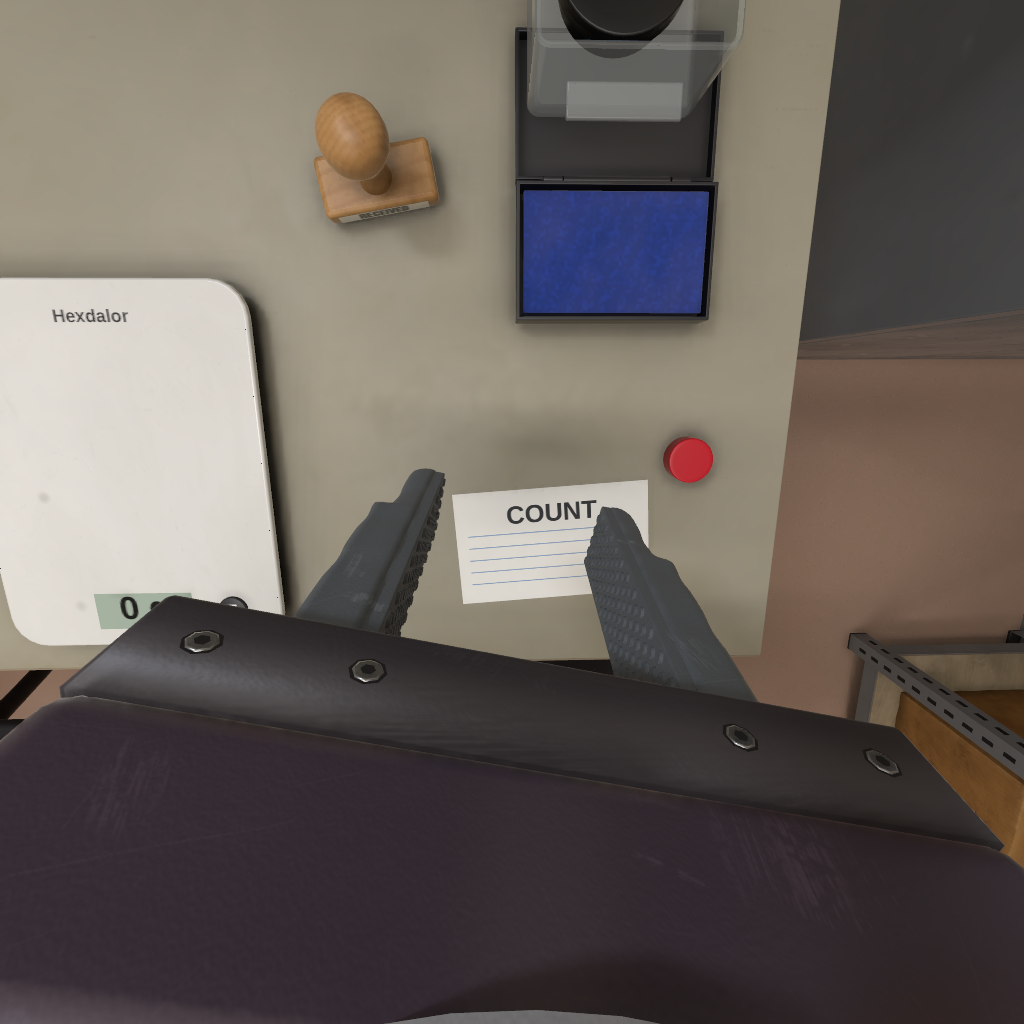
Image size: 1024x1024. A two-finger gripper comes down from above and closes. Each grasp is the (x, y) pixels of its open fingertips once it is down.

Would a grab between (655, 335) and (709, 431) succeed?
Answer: No

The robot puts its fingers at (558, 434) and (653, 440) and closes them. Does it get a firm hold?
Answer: No

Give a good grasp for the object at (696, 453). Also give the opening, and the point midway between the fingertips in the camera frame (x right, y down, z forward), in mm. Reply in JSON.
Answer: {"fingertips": [[668, 494], [701, 420]], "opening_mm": 50, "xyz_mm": [110, -34, 331]}

